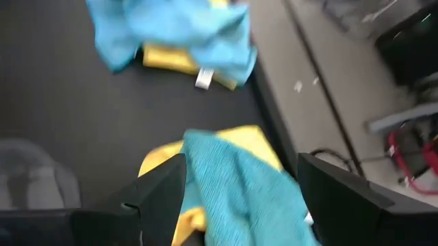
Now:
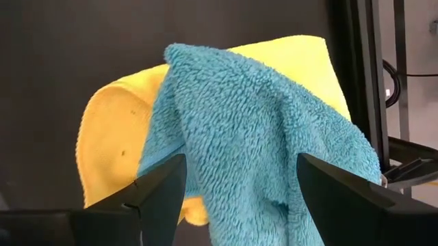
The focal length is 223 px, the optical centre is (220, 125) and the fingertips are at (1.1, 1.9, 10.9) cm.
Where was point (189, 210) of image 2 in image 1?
[194, 216]
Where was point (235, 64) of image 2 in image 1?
[214, 137]
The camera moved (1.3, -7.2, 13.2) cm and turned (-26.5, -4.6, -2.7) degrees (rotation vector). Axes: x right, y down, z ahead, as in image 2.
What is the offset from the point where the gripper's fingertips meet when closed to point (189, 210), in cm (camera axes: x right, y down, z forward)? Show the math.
Match in image 1: (194, 216)
Lens distortion: small
Without the rotation = (194, 216) rotated by (26.5, 4.6, 2.7) degrees = (212, 107)
Disparity in y = 107 − 210 = -103 px
Pixels from centre = 107 − 125 = -18 px
Depth = (focal length × move down − pixels from centre × move ahead) / disparity = (223 × (-7.2) − (-18) × 13.2) / (-103) = (-1605.6 − (-237.6)) / (-103) = -1368 / (-103) = 13.3 cm
Right of the camera = (x − centre x) × depth / focal length = (189 − 220) × 13.3 / 223 = -1.8 cm
Down from the camera = (y − centre y) × depth / focal length = (210 − 125) × 13.3 / 223 = 5.1 cm
Offset = (right, down, depth) − fingertips = (-1.8, 5.1, 13.3) − (1.1, 1.9, 10.9) = (-2.9, 3.2, 2.4) cm
Between the fingers? no
